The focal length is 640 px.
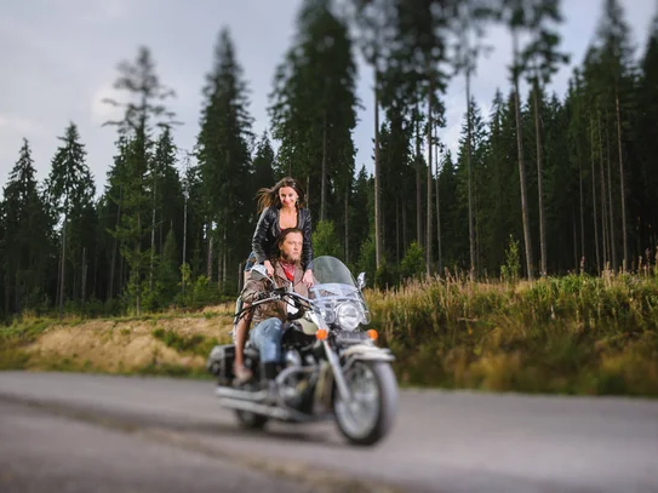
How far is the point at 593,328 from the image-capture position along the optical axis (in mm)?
9321

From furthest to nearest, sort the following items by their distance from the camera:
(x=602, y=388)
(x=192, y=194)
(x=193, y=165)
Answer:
1. (x=192, y=194)
2. (x=193, y=165)
3. (x=602, y=388)

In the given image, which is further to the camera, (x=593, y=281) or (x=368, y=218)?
(x=368, y=218)

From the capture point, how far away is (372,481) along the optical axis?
2621mm

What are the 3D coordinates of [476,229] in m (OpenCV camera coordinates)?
(9.58, -1.10, 41.24)

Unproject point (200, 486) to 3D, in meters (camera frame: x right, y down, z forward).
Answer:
(-0.50, 0.94, 2.52)

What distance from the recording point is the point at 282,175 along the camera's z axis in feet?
37.2

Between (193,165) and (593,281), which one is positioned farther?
(193,165)

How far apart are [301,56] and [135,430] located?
3.60m

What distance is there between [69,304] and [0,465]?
49457 millimetres

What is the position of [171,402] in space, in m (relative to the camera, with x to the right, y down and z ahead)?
(-1.32, 1.31, 5.39)

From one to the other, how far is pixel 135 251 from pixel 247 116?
19744mm

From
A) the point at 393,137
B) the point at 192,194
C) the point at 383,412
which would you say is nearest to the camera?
the point at 383,412

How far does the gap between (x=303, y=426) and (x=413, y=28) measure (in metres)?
3.76

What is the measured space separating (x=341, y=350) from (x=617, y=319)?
718 centimetres

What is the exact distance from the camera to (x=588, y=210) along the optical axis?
40.2m

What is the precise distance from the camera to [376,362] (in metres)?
3.52

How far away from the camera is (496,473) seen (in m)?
2.71

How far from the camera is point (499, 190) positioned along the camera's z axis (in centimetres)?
3686

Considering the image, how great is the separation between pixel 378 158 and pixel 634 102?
6491 mm

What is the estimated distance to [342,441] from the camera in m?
3.57

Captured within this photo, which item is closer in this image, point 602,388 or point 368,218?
point 602,388

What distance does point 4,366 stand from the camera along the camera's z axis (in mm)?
13725
